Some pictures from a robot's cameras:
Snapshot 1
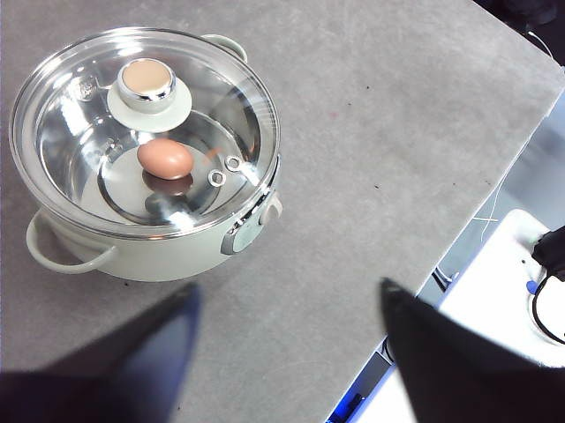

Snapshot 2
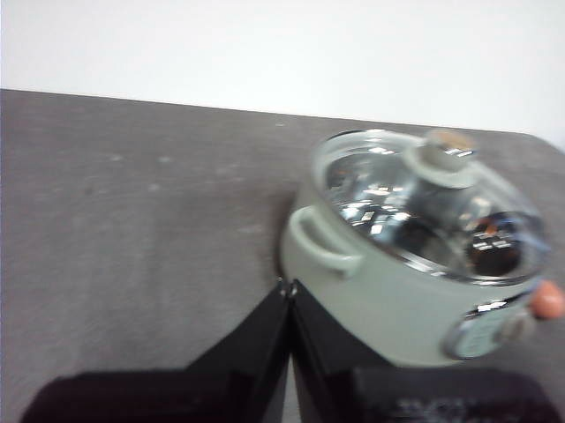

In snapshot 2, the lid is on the right.
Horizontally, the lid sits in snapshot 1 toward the left.
